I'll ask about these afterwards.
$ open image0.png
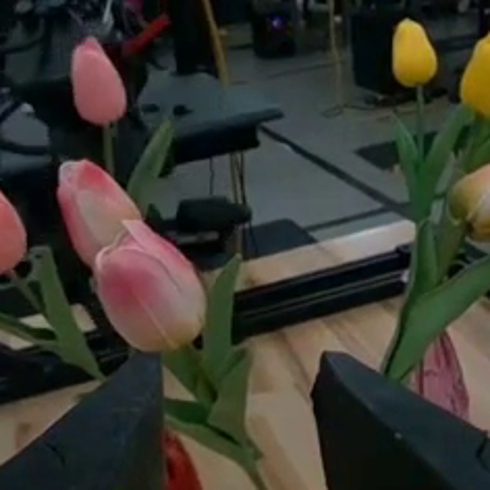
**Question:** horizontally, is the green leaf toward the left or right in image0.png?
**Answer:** right

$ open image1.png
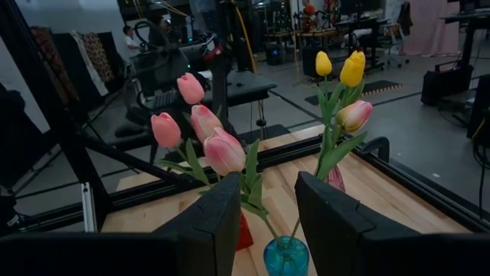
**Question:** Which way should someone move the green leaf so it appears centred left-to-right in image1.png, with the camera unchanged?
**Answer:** left

